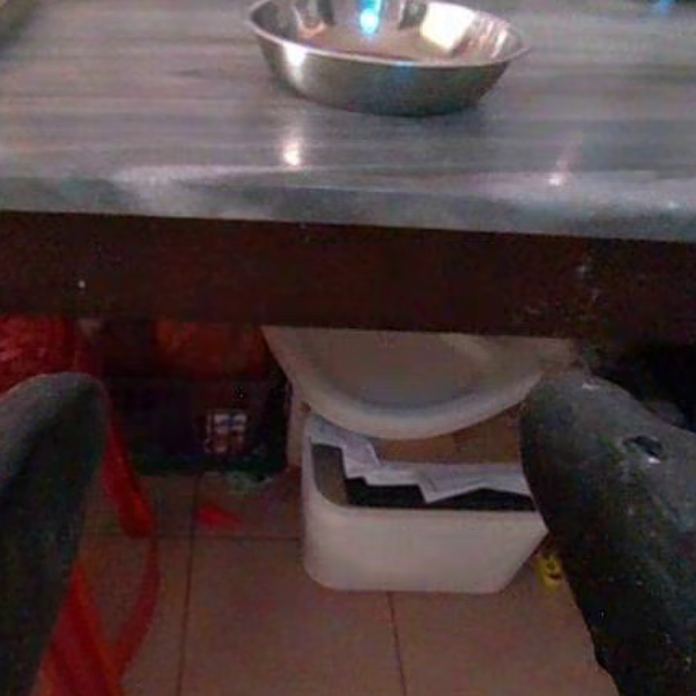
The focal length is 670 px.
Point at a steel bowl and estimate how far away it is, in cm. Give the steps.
Pixel: (343, 72)
Edges: (258, 39), (506, 66)
Apparent span = sqrt((506 - 258)**2 + (66 - 39)**2) = 249 px
True span ~ 11.0 cm
Depth = focal length * true span / apparent span = 670 * 11.0 / 249 = 29.6 cm
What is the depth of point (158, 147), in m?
0.25
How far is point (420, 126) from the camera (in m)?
0.29
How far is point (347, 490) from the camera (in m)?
0.74
